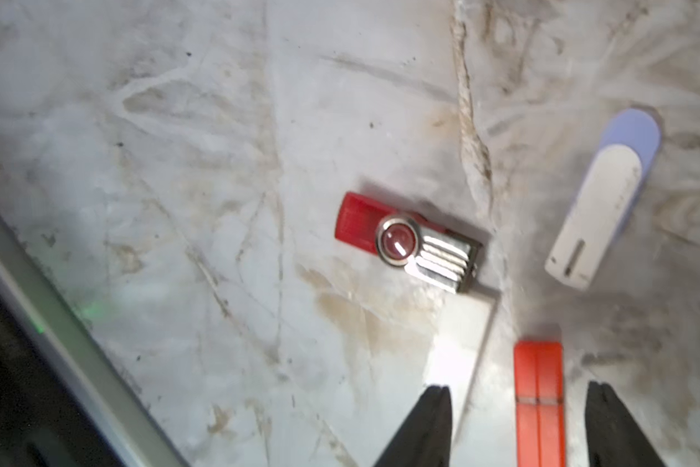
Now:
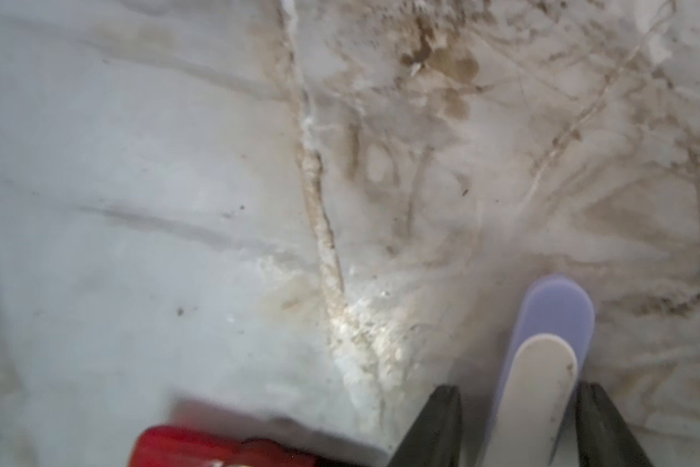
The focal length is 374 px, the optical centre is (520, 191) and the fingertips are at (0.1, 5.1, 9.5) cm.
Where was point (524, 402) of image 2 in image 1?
[598, 192]
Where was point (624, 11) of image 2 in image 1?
out of view
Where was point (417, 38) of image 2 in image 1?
out of view
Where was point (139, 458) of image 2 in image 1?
[345, 205]
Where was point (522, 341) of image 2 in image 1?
[603, 147]
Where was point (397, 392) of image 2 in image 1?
[502, 191]
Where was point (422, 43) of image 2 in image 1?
out of view
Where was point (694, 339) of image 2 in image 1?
out of view
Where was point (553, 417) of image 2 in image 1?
[618, 205]
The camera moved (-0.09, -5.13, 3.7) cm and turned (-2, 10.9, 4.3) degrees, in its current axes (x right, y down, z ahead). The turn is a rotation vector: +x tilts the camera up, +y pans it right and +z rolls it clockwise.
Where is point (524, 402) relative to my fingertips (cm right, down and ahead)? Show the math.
Same point in image 1: (598, 192)
Lens distortion: small
With the camera's turn undone = (598, 192) rotated by (2, -10.9, -4.3) degrees = (525, 176)
Disparity in y = 176 - 402 = -226 px
Pixels from centre = 176 - 191 = -15 px
Depth = (focal length * move down - pixels from centre * move ahead) / disparity = (374 * (-5.13) - (-15) * 3.7) / (-226) = (-1918.62 - (-55.5)) / (-226) = -1863.12 / (-226) = 8.2 cm
Right of the camera ≈ 0.1 cm
Down from the camera ≈ 4.3 cm
From the fingertips = (right, down, depth) - fingertips = (0.1, 4.3, 8.2) - (0.1, 5.1, 9.5) = (0.0, -0.8, -1.3) cm
Is that point where the fingertips would close? maybe
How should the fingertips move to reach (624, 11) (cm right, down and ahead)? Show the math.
Same point in image 1: out of view, so can't triangulate
Depth ≈ 9.4 cm
Right of the camera ≈ 2.6 cm
Down from the camera ≈ -4.2 cm
From the fingertips = (right, down, depth) - fingertips = (2.6, -4.2, 9.4) - (0.1, 5.1, 9.5) = (2.5, -9.3, -0.1) cm
Is that point where the fingertips would close? no
